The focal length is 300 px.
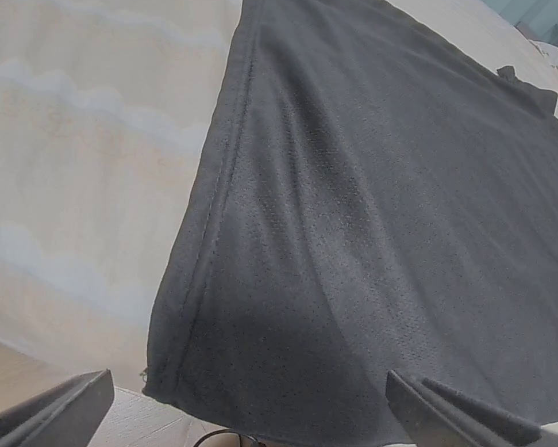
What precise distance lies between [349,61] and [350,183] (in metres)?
0.112

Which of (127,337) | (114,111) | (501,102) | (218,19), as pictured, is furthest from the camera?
(501,102)

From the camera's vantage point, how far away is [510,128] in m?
0.294

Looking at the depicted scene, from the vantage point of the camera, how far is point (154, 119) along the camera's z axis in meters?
0.130

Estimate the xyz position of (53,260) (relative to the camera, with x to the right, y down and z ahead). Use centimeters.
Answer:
(-8.5, 1.4, 9.4)

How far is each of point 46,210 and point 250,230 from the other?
84 mm

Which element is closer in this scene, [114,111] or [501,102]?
[114,111]

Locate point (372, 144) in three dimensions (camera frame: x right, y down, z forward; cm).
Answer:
(5.6, -4.7, 17.4)

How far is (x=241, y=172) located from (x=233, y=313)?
61 millimetres

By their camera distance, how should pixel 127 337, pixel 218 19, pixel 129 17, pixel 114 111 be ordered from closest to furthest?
pixel 127 337
pixel 114 111
pixel 129 17
pixel 218 19

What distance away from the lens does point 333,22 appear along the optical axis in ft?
0.741

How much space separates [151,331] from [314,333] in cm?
6.6

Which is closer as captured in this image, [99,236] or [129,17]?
[99,236]

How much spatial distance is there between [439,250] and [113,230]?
167mm

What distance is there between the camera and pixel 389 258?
0.478 ft

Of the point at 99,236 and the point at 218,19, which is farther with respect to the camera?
the point at 218,19

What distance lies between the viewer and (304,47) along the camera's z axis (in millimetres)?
192

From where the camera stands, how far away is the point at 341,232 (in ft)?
0.460

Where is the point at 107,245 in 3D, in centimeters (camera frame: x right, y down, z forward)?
(-6.5, 0.8, 10.2)

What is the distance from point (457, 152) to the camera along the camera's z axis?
214 mm

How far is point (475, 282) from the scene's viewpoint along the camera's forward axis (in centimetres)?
16.7

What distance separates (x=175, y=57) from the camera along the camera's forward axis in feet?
0.497

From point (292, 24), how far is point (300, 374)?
0.228m
